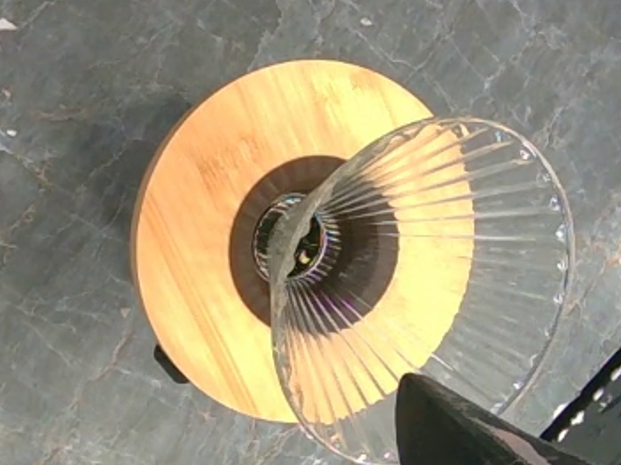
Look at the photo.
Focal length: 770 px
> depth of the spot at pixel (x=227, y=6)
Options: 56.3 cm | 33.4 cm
33.4 cm
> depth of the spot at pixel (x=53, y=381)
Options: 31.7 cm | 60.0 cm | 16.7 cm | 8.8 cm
31.7 cm
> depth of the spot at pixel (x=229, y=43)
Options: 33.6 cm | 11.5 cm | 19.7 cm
33.6 cm
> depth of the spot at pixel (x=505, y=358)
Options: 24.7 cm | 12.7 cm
24.7 cm
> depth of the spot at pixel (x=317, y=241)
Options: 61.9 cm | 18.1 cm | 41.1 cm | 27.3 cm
27.3 cm
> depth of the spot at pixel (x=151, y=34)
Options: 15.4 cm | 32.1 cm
32.1 cm
